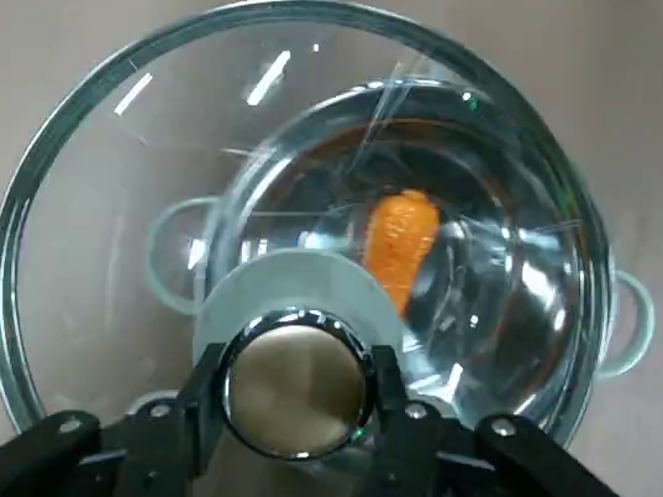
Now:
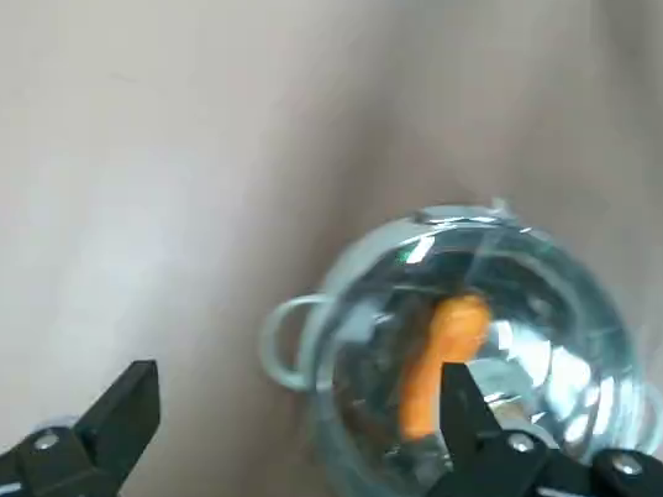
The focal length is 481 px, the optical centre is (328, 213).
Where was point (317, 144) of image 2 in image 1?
hidden
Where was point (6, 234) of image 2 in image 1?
out of view
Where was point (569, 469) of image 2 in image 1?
on the gripper
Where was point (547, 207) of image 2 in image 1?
hidden
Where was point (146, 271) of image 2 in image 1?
hidden
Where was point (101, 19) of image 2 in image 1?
out of view
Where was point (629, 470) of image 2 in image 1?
on the gripper
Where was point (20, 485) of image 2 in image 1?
on the gripper
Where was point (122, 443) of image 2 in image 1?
on the gripper
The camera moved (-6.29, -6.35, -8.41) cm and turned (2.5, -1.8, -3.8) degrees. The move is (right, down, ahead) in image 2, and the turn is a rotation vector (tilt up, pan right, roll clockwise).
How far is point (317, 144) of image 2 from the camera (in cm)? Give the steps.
In image 1: hidden, so can't triangulate
Estimated depth ≈ 47.9 cm
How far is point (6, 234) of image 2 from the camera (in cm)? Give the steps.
In image 1: out of view, so can't triangulate
Estimated depth ≈ 47.5 cm
